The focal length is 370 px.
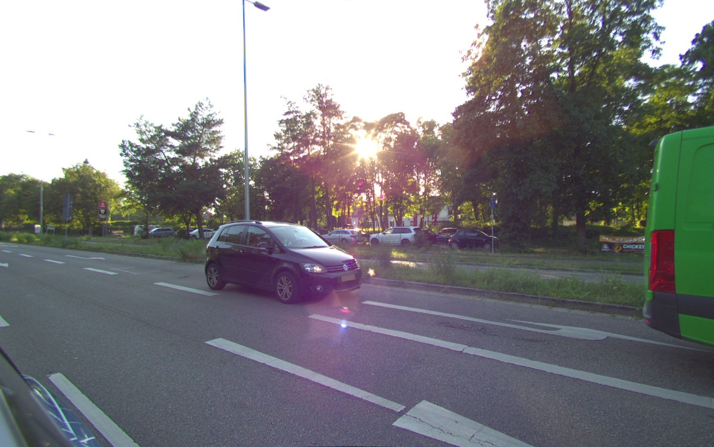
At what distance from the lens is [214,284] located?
28.1 ft

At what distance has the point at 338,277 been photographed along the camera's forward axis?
700 cm

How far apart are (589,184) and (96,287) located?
22211mm

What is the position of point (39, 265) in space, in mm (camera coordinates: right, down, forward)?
(-13127, 1747, 15633)

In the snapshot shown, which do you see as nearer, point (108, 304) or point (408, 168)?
point (108, 304)

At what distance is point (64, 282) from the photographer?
1038 centimetres

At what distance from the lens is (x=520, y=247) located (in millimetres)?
24661

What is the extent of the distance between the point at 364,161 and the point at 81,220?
54.6m

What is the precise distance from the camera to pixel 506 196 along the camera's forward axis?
2450cm

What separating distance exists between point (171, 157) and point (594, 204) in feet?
126

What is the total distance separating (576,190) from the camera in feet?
65.5

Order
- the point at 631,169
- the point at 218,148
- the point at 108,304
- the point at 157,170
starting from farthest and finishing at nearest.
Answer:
the point at 218,148 → the point at 157,170 → the point at 631,169 → the point at 108,304

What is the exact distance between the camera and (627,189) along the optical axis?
20.1 metres

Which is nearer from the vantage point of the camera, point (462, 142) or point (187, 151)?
point (462, 142)

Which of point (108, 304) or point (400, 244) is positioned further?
point (400, 244)

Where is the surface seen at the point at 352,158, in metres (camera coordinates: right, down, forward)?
(0.18, -7.73, 46.14)

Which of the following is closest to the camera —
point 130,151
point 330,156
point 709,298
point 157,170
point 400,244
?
point 709,298

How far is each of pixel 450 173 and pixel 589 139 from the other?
14970 mm

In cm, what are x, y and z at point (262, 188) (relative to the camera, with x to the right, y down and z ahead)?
(-1435, -534, 5993)

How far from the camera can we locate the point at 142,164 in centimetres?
3614

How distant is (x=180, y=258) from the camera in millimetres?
15862

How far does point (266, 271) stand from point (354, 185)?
1454 inches

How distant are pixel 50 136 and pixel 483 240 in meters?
40.2
